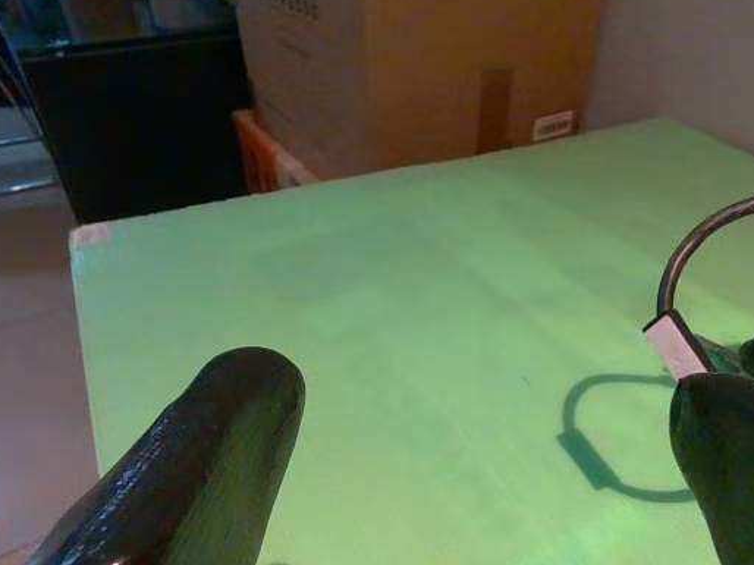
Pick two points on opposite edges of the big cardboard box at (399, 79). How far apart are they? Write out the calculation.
Physical size ≈ 42.3 cm
Opposite edges: (251, 79), (586, 79)
Size in the image = 586 - 251 = 335 px
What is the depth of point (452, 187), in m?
0.487
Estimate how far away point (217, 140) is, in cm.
85.7
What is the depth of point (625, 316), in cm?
36.1
